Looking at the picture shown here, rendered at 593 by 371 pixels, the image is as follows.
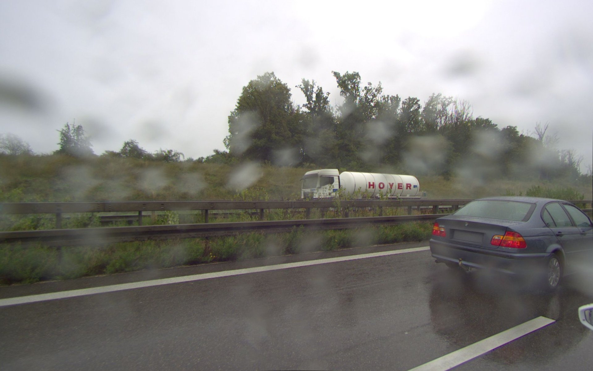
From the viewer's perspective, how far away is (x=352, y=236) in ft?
26.9

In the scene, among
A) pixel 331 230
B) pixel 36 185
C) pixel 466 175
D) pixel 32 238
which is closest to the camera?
pixel 32 238

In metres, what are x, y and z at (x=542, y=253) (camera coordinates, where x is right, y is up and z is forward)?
(3.32, -0.86, 4.15)

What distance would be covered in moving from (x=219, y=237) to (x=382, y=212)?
5268mm

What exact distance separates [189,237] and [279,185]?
28.6 m

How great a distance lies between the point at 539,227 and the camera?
4159mm

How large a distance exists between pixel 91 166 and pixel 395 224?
1244 inches

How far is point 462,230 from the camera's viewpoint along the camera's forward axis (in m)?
4.71

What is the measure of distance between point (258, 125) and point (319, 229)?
43.7m

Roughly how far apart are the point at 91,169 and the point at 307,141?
36337 mm

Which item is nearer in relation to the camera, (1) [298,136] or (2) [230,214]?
(2) [230,214]

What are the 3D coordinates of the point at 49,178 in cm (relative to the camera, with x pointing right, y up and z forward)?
(-2170, 75, 2651)

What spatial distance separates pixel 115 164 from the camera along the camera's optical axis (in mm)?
31937

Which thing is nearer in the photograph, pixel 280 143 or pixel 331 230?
pixel 331 230

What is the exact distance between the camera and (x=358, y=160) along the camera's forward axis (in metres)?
61.8

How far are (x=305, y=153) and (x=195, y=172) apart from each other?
88.1 feet

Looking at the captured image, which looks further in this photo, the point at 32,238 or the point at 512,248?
the point at 32,238

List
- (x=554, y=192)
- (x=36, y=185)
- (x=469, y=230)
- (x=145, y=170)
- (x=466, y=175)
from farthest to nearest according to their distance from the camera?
1. (x=466, y=175)
2. (x=145, y=170)
3. (x=36, y=185)
4. (x=554, y=192)
5. (x=469, y=230)

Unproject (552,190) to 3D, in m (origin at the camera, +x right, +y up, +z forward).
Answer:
(13.06, -0.16, 15.66)

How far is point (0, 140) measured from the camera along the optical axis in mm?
29857

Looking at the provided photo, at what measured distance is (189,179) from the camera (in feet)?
106

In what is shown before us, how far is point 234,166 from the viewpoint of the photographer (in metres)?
39.0

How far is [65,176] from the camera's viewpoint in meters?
27.3
